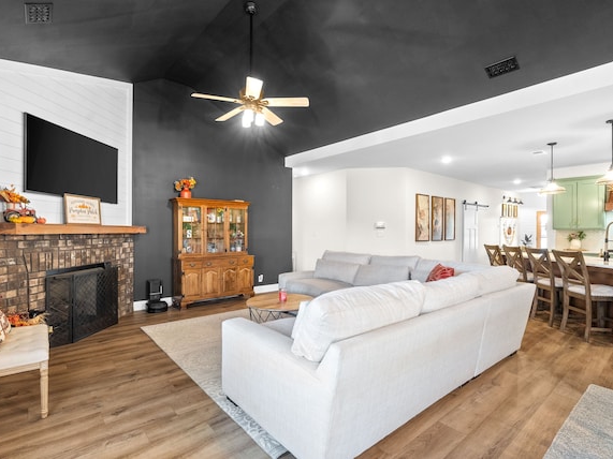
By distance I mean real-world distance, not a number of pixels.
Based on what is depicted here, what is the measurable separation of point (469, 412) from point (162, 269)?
4566mm

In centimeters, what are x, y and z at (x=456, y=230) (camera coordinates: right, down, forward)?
(382, 1, 857)

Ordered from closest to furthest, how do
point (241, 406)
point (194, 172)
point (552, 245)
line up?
point (241, 406), point (194, 172), point (552, 245)

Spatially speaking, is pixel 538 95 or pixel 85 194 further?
pixel 85 194

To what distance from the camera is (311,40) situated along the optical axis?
4.01 metres

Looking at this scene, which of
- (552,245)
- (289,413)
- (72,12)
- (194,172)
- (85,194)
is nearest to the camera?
(289,413)

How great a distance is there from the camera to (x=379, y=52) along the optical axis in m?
3.79

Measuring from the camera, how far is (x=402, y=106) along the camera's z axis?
14.6ft

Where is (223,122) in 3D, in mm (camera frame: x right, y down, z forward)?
(-1519, -1954, 5973)

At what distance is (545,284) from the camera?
177 inches

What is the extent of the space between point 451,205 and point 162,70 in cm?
697

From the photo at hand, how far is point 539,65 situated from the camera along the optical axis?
3231 mm

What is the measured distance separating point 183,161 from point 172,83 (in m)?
1.27

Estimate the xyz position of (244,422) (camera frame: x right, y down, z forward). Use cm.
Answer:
(-41, 125, 212)

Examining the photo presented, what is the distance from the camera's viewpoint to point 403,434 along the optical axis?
6.69 ft

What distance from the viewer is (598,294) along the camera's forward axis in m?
3.83

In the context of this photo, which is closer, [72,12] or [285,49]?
[72,12]

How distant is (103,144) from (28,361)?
3.31 meters

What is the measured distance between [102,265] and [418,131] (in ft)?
14.9

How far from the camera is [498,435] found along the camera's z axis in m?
2.05

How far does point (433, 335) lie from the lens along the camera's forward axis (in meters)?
2.04

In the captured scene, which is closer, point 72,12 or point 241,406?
point 241,406

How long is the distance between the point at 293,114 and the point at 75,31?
3.12 meters
